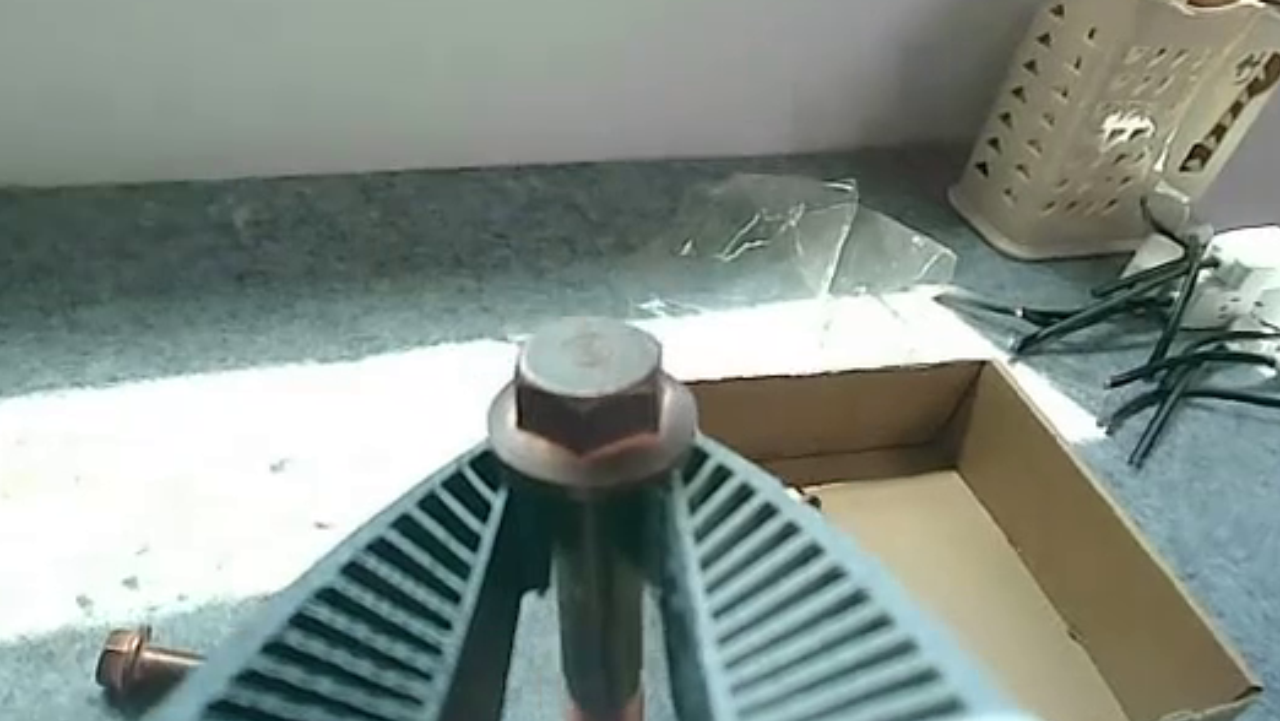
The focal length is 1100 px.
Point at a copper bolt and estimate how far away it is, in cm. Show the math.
Location: (138, 670)
Edges: (118, 707), (155, 646)
Size in pixels = sqrt((155 - 118)^2 + (707 - 646)^2) = 71 px
Actual size: about 2.0 cm
Distance from the camera = focal length * actual size / size in pixels = 1100 * 2.0 / 71 = 31.0 cm
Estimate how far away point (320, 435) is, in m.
0.40
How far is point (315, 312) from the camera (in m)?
0.45
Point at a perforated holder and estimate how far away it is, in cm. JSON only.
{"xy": [1134, 87], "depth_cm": 56.2}
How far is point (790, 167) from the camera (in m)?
0.65
